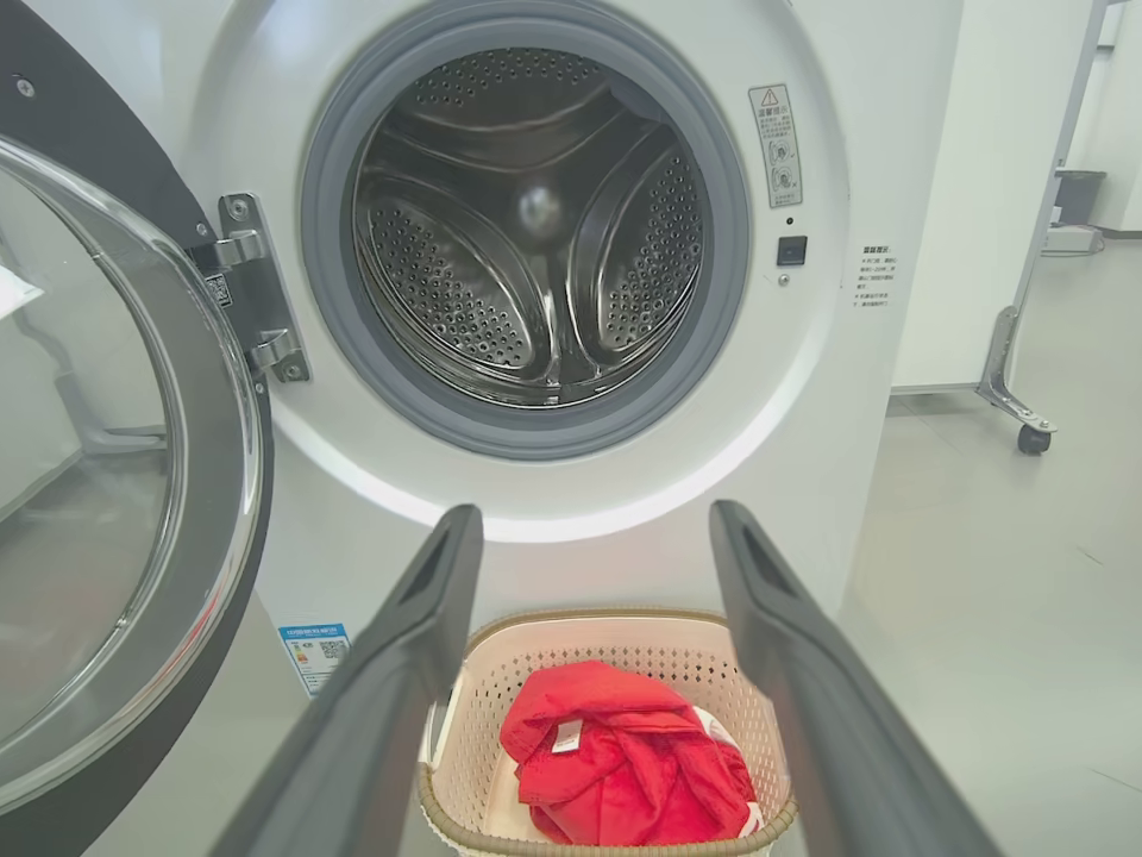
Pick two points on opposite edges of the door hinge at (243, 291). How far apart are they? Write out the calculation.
Actual size ≈ 11.5 cm
Endpoints: (218, 210), (267, 369)
Apparent size = √((267 - 218)² + (369 - 210)²) = 166 px
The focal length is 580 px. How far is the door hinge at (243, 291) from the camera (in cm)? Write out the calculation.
Depth = focal length · actual size / apparent size = 580 · 11.5 / 166 = 40.2 cm
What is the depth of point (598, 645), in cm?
57.7
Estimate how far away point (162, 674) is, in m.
0.298
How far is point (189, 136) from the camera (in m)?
0.377
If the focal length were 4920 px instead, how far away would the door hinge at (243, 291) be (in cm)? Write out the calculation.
Depth = focal length · actual size / apparent size = 4920 · 11.5 / 166 = 340.8 cm
